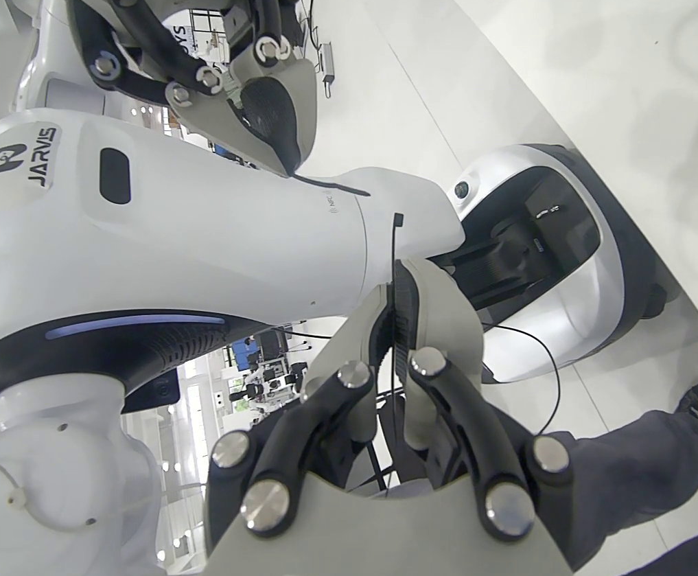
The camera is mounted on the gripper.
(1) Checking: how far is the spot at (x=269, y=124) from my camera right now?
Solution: Around 14 cm
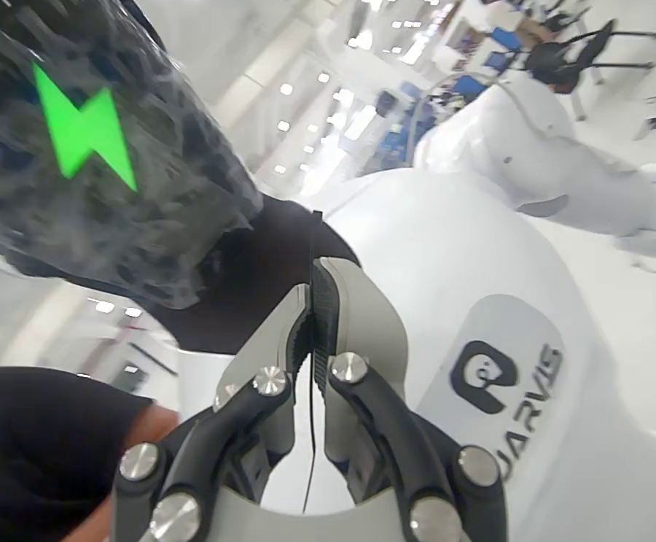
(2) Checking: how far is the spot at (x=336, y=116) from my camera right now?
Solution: Around 483 cm
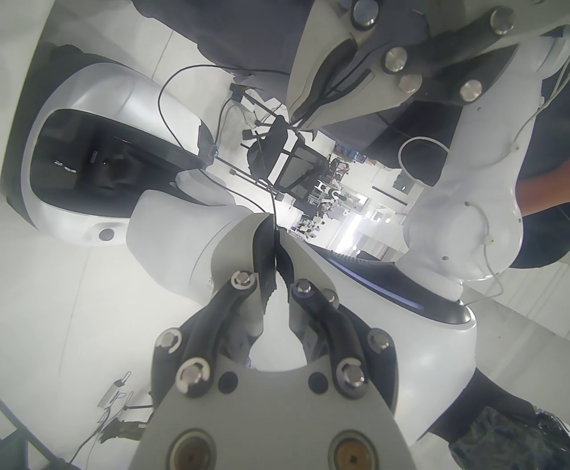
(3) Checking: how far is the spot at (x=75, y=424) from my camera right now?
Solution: Around 167 cm
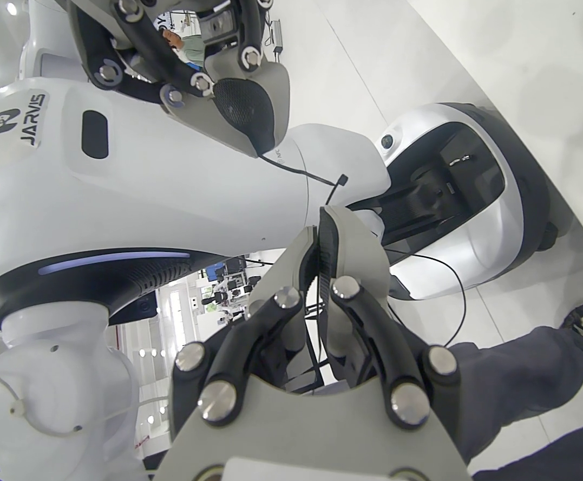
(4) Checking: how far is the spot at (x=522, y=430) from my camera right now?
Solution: Around 81 cm
